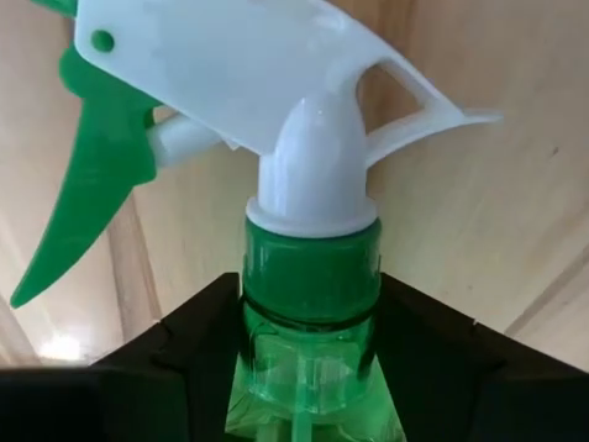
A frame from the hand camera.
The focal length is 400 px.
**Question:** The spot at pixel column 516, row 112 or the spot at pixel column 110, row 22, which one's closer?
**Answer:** The spot at pixel column 110, row 22.

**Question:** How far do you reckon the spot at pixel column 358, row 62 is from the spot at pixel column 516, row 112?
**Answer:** ~4.8 cm.

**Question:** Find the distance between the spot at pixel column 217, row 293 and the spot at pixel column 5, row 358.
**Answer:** ~19.4 cm.

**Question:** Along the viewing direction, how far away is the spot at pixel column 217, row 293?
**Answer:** ~9.0 cm.

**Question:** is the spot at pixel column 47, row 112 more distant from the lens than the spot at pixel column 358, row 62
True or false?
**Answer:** True.

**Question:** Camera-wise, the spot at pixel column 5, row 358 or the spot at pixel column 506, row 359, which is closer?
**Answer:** The spot at pixel column 506, row 359.

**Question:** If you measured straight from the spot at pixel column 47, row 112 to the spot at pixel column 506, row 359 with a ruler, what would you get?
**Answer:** ~11.8 cm.

